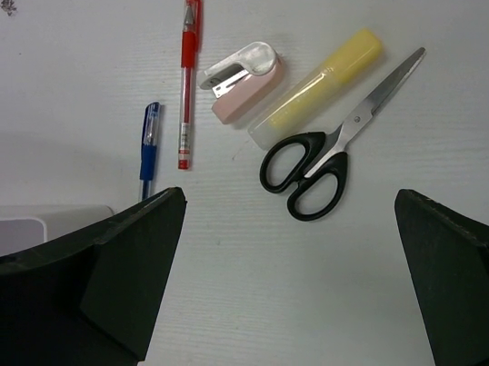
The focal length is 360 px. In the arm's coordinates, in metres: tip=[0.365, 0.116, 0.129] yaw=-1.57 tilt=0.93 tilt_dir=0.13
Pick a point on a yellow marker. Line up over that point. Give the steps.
Yellow marker: pixel (289, 112)
Where the gripper would land: (321, 184)
Offset right in the picture: about -0.021 m
Offset up in the picture: about 0.054 m
Picture right, in the arm's axes = (cos(yaw), sin(yaw)) = (cos(-1.57), sin(-1.57)) = (0.001, -1.000)
Picture up, in the arm's axes = (-sin(yaw), cos(yaw)) = (1.000, 0.001)
Move = offset right * picture right + offset up * picture up = -0.021 * (0.001, -1.000) + 0.054 * (1.000, 0.001) = (0.054, 0.021) m
Target = tip + move = (0.365, 0.116) + (0.054, 0.021) = (0.419, 0.137) m
Length of the move = sqrt(0.054^2 + 0.021^2) = 0.058 m
Lined up already (within 0.02 m)? 0.058 >= 0.02, so no
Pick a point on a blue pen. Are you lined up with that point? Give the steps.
Blue pen: pixel (150, 130)
Where the gripper would land: (321, 184)
Offset right in the picture: about -0.140 m
Offset up in the picture: about 0.045 m
Picture right, in the arm's axes = (cos(yaw), sin(yaw)) = (cos(-1.57), sin(-1.57)) = (0.001, -1.000)
Picture up, in the arm's axes = (-sin(yaw), cos(yaw)) = (1.000, 0.001)
Move = offset right * picture right + offset up * picture up = -0.140 * (0.001, -1.000) + 0.045 * (1.000, 0.001) = (0.045, 0.140) m
Target = tip + move = (0.365, 0.116) + (0.045, 0.140) = (0.410, 0.256) m
Length of the move = sqrt(0.045^2 + 0.140^2) = 0.147 m
Lined up (within 0.02 m)? 0.147 >= 0.02, so no
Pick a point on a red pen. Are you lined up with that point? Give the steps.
Red pen: pixel (193, 12)
Where the gripper would land: (321, 184)
Offset right in the picture: about -0.103 m
Offset up in the picture: about 0.142 m
Picture right, in the arm's axes = (cos(yaw), sin(yaw)) = (cos(-1.57), sin(-1.57)) = (0.001, -1.000)
Picture up, in the arm's axes = (-sin(yaw), cos(yaw)) = (1.000, 0.001)
Move = offset right * picture right + offset up * picture up = -0.103 * (0.001, -1.000) + 0.142 * (1.000, 0.001) = (0.142, 0.103) m
Target = tip + move = (0.365, 0.116) + (0.142, 0.103) = (0.507, 0.219) m
Length of the move = sqrt(0.142^2 + 0.103^2) = 0.175 m
Lined up (within 0.02 m)? 0.175 >= 0.02, so no
